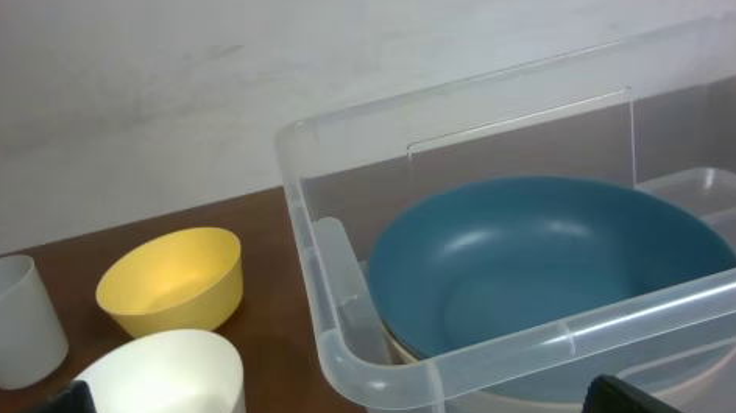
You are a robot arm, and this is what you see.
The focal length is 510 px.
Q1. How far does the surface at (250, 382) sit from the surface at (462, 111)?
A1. The direct distance between the surface at (462, 111) and the surface at (250, 382) works out to 10.0 in.

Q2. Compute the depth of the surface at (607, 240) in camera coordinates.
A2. The distance between the lens and the surface at (607, 240) is 13.9 in.

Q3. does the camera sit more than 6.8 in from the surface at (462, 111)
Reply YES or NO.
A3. YES.

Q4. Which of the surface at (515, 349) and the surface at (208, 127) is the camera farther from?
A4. Between the surface at (515, 349) and the surface at (208, 127), the object deeper in the scene is the surface at (208, 127).

